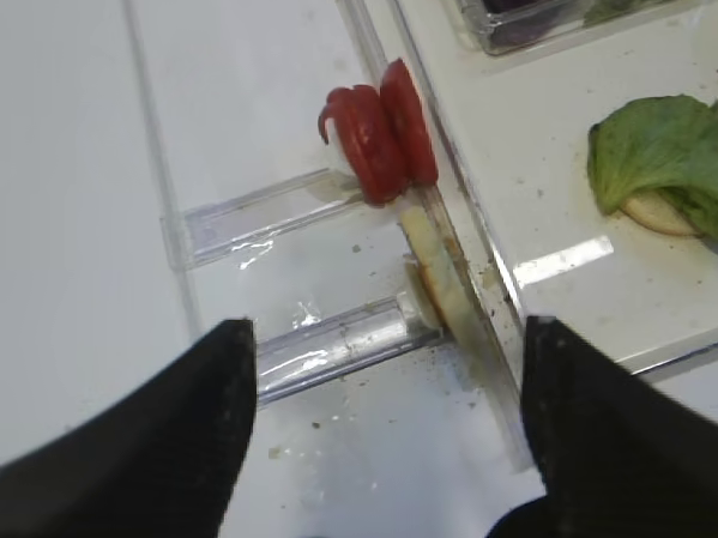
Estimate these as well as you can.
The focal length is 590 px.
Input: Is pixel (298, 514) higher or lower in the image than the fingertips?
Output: lower
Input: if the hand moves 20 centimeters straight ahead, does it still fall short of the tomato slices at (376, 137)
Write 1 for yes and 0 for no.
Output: 1
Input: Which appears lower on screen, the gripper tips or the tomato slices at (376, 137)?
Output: the gripper tips
